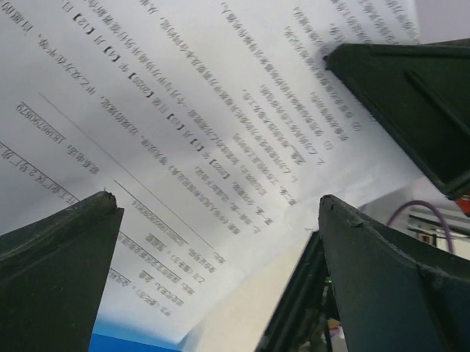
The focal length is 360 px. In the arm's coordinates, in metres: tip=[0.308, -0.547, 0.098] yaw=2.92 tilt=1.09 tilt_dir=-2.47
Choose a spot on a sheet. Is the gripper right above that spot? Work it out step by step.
Sheet: pixel (89, 75)
Going straight down, the gripper lands at: (141, 184)
Error right in the picture: about -0.024 m
Error up in the picture: about 0.054 m
Picture right, in the arm's axes = (cos(yaw), sin(yaw)) = (cos(2.92), sin(2.92)) = (-0.976, 0.220)
Picture up, in the arm's axes = (-sin(yaw), cos(yaw)) = (-0.220, -0.976)
Move = error right * picture right + error up * picture up = -0.024 * (-0.976, 0.220) + 0.054 * (-0.220, -0.976) = (0.012, -0.058) m
Target = tip + move = (0.308, -0.547) + (0.012, -0.058) = (0.320, -0.605) m
Length of the move = sqrt(0.012^2 + (-0.058)^2) = 0.059 m
Lined up (within 0.02 m)? 0.059 >= 0.02, so no
